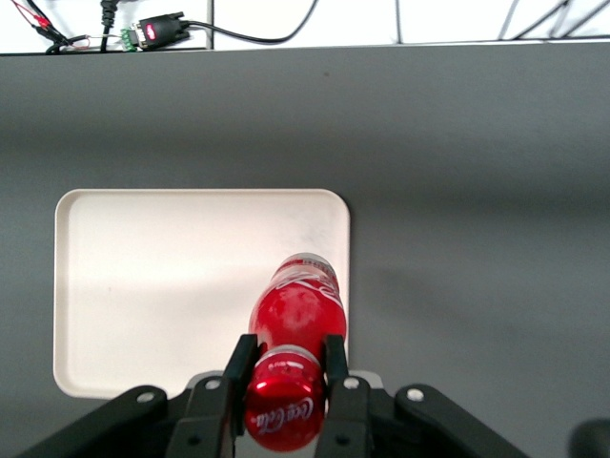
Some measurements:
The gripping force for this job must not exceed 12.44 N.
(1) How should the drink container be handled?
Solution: Grip gently to avoid denting it.
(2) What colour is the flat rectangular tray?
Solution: Off-white or cream.
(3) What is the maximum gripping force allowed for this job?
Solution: 12.44 N
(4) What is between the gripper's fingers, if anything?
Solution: A shiny red drink container with white Coca-Cola lettering is between the fingers.
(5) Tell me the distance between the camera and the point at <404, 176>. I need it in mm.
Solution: ~431 millimeters
